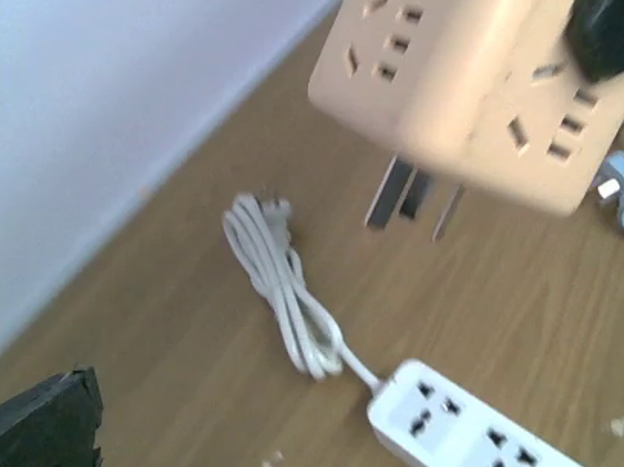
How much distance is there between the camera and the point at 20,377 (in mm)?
496

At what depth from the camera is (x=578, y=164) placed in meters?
0.129

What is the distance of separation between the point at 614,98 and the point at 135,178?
53.0cm

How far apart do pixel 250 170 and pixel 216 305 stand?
0.147 metres

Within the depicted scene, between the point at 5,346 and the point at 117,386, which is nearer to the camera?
the point at 117,386

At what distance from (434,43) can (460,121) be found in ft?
0.052

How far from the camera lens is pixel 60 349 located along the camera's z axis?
1.650 ft

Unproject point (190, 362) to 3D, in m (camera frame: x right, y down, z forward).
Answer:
(-0.088, 0.094, 0.460)

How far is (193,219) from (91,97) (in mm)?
138

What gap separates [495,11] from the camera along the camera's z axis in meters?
0.105

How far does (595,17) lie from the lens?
4.16 inches

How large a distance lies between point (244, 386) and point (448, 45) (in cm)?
36.2

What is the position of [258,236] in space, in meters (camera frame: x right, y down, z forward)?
(-0.040, 0.002, 0.463)

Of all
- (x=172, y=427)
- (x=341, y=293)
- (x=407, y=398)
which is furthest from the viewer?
(x=341, y=293)

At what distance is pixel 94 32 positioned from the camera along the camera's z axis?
513mm

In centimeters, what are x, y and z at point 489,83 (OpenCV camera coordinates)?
(3.4, -2.9, 11.0)

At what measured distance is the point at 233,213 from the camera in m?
0.488

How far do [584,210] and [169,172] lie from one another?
0.387 meters

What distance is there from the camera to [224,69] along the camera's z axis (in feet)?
2.120

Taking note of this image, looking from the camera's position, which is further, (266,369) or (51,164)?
(51,164)

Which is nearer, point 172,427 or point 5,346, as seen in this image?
point 172,427

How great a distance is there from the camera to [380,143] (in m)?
0.125

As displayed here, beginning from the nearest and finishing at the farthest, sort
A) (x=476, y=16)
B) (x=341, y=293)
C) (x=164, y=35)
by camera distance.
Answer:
(x=476, y=16) < (x=341, y=293) < (x=164, y=35)
